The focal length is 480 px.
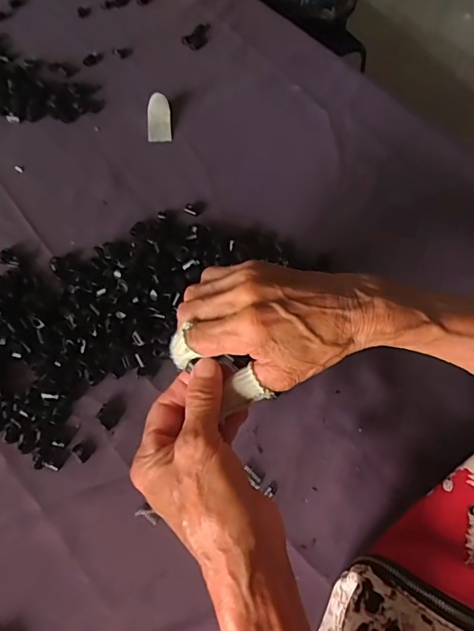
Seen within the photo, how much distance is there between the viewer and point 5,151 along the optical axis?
519 mm

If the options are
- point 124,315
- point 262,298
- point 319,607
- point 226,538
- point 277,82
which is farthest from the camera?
point 277,82

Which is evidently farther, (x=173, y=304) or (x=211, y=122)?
(x=211, y=122)

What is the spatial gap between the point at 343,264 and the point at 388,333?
0.667ft

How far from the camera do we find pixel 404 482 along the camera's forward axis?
0.38 metres

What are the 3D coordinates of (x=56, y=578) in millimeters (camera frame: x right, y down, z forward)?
(-126, 184, 332)

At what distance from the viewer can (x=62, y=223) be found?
479mm

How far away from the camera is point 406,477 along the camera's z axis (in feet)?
1.25

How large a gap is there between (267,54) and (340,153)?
18.0cm

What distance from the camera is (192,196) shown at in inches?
19.89

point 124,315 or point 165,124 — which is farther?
point 165,124

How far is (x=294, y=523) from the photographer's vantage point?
36.0 centimetres

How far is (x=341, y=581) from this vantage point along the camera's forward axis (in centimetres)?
32.6

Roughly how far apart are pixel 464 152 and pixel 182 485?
524 millimetres

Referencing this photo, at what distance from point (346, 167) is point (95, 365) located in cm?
36.1

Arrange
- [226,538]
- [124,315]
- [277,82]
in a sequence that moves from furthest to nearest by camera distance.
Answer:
[277,82] > [124,315] > [226,538]

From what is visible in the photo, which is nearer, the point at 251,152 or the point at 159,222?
the point at 159,222

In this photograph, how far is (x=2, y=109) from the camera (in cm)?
53.7

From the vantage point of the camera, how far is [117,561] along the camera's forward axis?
338mm

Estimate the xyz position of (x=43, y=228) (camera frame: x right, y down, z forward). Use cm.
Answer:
(-19.3, -8.7, 47.4)

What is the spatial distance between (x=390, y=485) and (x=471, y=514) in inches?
2.65

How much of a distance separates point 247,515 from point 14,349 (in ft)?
0.86

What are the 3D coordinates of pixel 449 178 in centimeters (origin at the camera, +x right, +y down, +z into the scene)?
(24.1, -15.6, 54.1)
